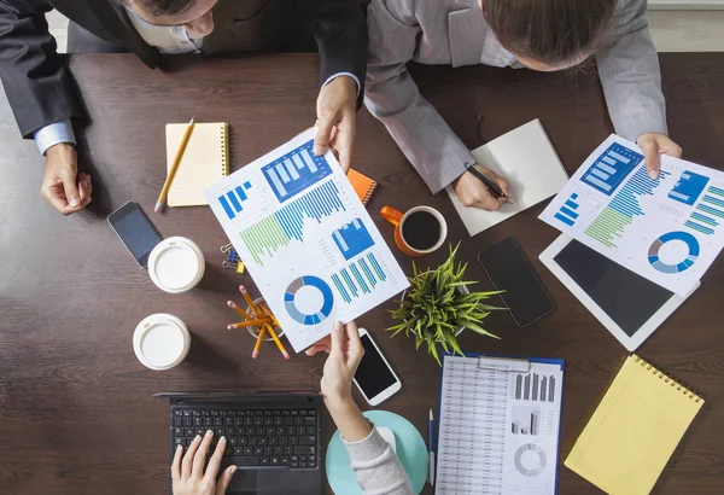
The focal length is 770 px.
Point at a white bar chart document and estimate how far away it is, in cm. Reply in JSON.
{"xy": [305, 240], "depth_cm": 123.8}
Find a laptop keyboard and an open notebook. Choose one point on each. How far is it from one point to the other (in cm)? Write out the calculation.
Laptop keyboard: pixel (255, 435), depth ≈ 128.8 cm
Open notebook: pixel (519, 173), depth ≈ 134.4 cm
Gap across the image ≈ 63.6 cm
Depth gap = 134.4 - 128.8 = 5.6 cm
Straight-line distance = sqrt(gap across the image^2 + depth gap^2) = sqrt(63.6^2 + 5.6^2) = 63.8 cm
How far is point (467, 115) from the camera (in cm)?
135.7
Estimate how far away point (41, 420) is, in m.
1.287
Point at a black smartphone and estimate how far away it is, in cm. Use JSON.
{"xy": [517, 281], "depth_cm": 131.3}
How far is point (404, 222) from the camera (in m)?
1.278
